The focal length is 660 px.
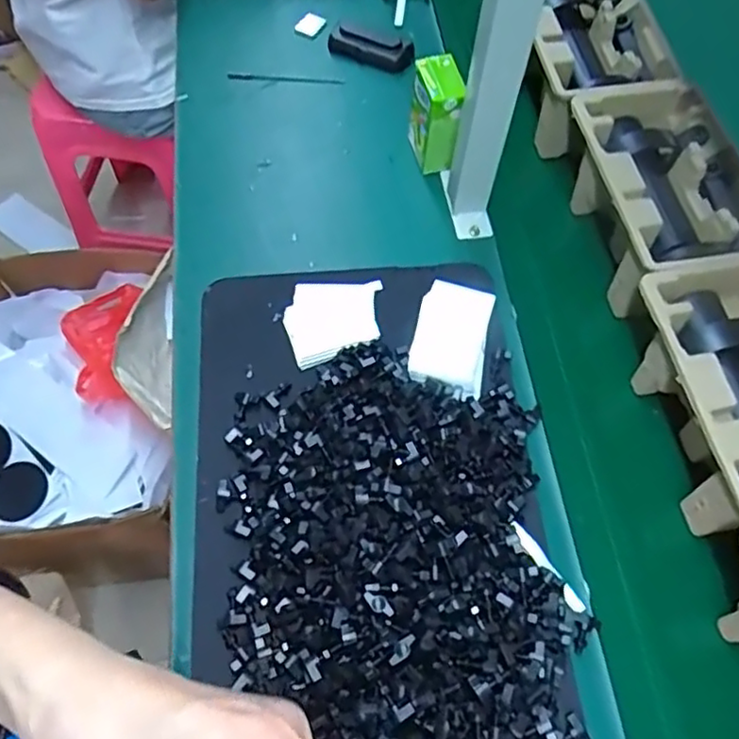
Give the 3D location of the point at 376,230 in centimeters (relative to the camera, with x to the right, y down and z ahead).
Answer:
(0.7, -15.1, 71.4)

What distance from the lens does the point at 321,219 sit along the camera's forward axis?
72.2 centimetres

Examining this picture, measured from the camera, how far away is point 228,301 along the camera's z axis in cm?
67.1

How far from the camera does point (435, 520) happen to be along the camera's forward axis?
1.770 ft

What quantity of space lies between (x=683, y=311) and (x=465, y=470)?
232 millimetres

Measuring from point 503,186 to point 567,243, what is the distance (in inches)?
4.41

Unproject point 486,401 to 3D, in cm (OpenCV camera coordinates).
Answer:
(11.0, 3.0, 61.7)

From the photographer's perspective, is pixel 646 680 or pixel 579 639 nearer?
pixel 579 639

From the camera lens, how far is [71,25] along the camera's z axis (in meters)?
0.937

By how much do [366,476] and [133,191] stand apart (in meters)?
1.269

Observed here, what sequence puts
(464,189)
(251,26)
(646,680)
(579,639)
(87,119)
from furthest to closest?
(87,119), (251,26), (464,189), (646,680), (579,639)

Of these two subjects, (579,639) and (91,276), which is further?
(91,276)

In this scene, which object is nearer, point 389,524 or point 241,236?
point 389,524

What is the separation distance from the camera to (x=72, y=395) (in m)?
1.036

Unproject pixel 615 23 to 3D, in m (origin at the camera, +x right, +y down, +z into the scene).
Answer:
(0.282, -0.397, 0.750)

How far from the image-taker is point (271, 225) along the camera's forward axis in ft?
2.358

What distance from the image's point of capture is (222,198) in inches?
28.91

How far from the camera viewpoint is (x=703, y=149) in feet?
2.157

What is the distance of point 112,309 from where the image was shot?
111.5cm

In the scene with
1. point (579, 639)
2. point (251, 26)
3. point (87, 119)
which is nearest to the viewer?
point (579, 639)

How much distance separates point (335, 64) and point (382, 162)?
0.599 feet

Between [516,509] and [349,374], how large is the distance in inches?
7.60
